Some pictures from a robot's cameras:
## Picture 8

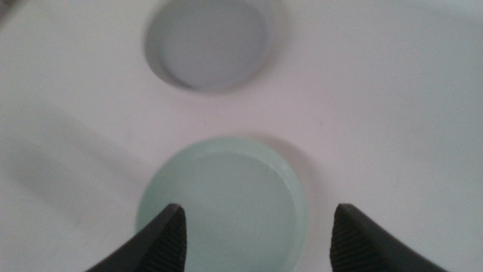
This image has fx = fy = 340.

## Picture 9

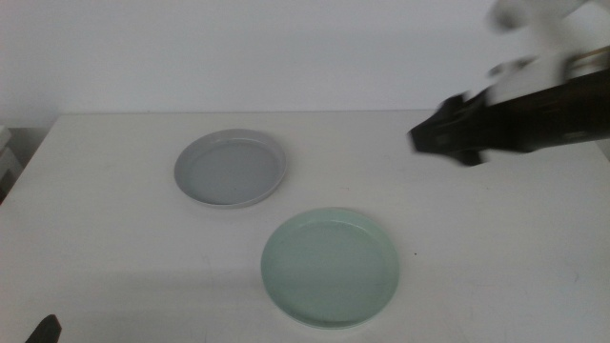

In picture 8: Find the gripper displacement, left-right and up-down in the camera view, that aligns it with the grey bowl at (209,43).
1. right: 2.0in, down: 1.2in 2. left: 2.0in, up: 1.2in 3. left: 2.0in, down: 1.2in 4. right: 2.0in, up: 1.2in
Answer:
2. left: 2.0in, up: 1.2in
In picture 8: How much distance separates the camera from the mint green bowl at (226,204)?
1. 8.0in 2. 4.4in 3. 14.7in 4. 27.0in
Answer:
3. 14.7in
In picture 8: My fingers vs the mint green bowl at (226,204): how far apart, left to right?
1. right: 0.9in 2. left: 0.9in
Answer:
2. left: 0.9in
